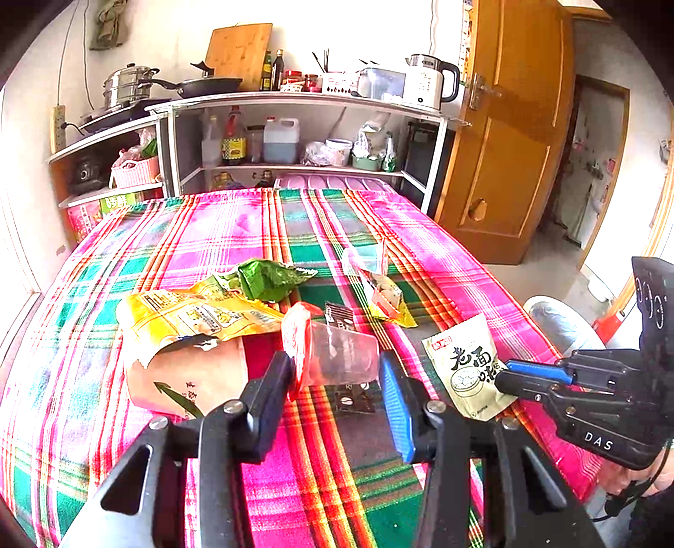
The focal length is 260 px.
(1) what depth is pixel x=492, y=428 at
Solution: Measured from the camera, pixel x=492, y=428 is 63 mm away.
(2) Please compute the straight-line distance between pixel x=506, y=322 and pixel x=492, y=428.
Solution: Measured in 3D, the distance from pixel x=506, y=322 to pixel x=492, y=428 is 214 mm.
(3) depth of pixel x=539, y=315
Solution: The estimated depth of pixel x=539, y=315 from the camera is 348 mm.
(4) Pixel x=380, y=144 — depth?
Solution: Pixel x=380, y=144 is at a depth of 1059 mm.
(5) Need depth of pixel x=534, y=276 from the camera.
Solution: In camera coordinates, pixel x=534, y=276 has a depth of 1353 mm.
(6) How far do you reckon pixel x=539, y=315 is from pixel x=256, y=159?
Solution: The estimated distance from pixel x=256, y=159 to pixel x=539, y=315 is 1203 mm.
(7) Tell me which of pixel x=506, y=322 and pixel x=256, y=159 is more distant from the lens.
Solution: Seen from the camera, of pixel x=506, y=322 and pixel x=256, y=159 the further one is pixel x=256, y=159.
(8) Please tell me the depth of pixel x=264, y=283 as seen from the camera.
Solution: The depth at pixel x=264, y=283 is 202 mm.
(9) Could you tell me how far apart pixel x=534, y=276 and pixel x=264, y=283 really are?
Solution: Between pixel x=534, y=276 and pixel x=264, y=283, the distance is 1823 mm.
